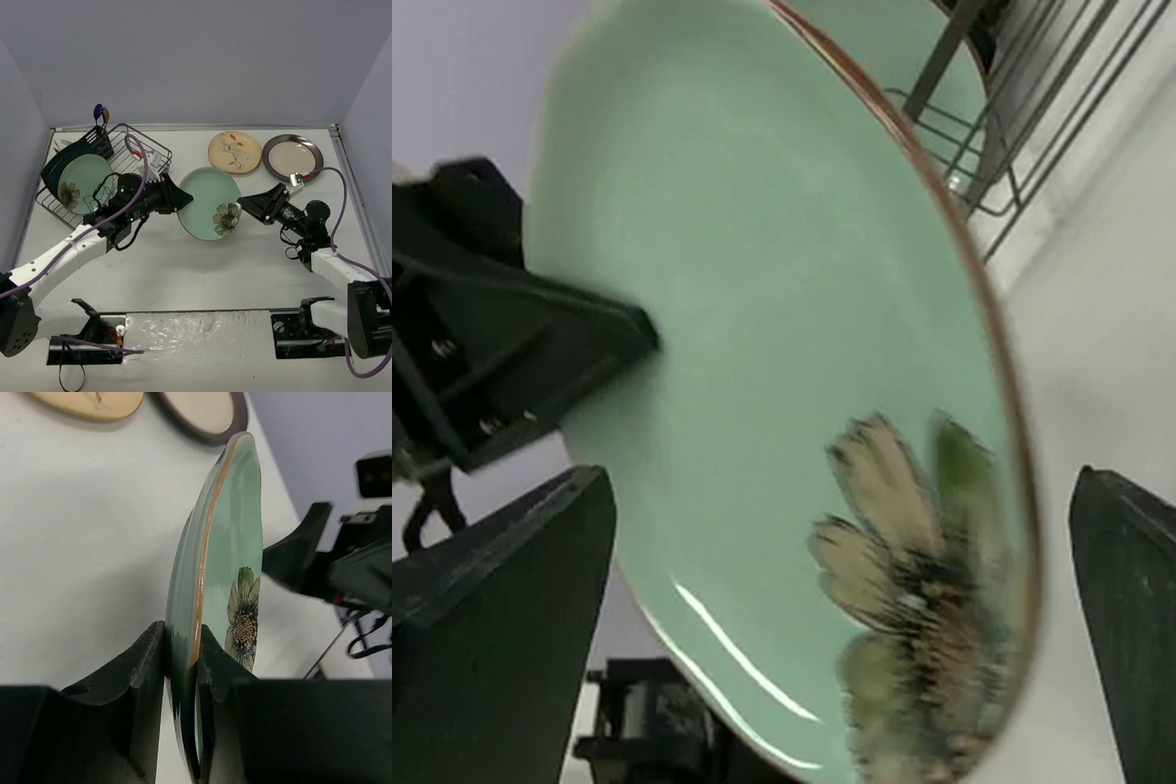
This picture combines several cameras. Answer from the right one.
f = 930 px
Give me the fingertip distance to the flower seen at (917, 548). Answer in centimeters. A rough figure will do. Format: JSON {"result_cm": 5}
